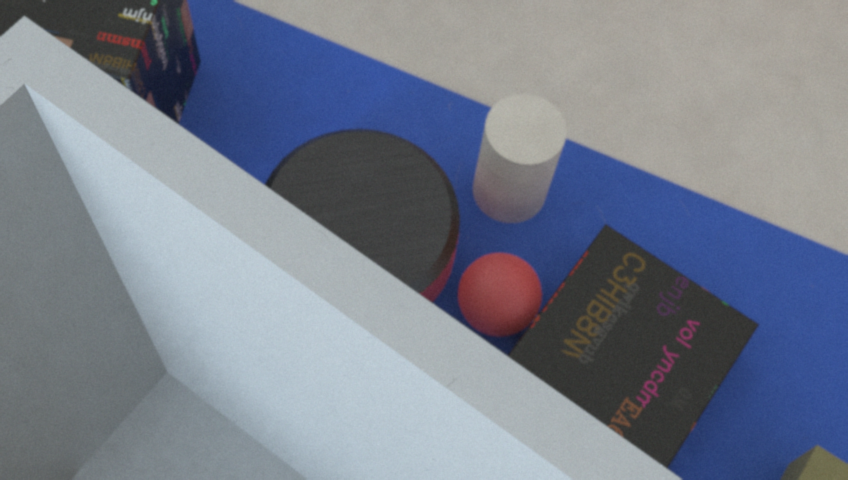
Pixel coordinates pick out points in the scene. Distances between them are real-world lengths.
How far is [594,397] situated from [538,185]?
0.09 metres

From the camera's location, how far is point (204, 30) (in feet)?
1.75

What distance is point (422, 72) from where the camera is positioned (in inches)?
58.05

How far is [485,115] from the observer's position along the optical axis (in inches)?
20.52

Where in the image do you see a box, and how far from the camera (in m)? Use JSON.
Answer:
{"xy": [634, 344], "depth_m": 0.445}

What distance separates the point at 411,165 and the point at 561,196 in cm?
7.9

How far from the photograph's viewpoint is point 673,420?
1.419 ft

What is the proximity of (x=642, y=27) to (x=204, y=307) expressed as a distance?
4.257 feet

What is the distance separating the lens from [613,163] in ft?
1.69

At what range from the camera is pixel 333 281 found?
0.798ft

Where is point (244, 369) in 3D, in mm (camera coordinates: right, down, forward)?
(-58, 42, 353)

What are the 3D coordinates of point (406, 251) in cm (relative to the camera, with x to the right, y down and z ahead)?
(-0.7, 0.5, 45.0)

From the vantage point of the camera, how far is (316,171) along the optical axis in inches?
18.26

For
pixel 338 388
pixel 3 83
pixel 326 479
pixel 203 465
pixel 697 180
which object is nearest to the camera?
pixel 3 83

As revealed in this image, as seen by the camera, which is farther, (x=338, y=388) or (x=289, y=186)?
(x=289, y=186)

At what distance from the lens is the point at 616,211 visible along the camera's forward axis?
503 millimetres

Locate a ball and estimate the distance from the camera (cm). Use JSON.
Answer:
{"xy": [499, 294], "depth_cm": 44.6}

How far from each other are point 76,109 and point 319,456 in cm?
17.3

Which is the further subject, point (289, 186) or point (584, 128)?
point (584, 128)
